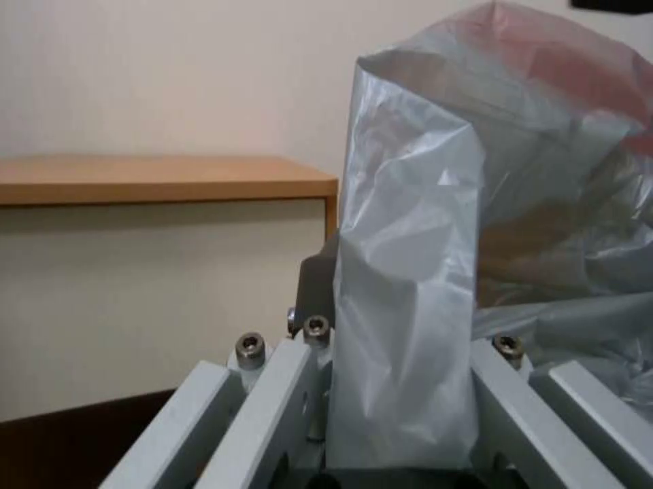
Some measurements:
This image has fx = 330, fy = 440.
Tell me the distance from the viewpoint to point (320, 140). 66.7 centimeters, roughly.
Is the camera closer to point (99, 346) than to point (175, 158)? (yes/no) yes
Between point (99, 346) and point (320, 140), what's the distance? Roughly 46.8 centimeters.
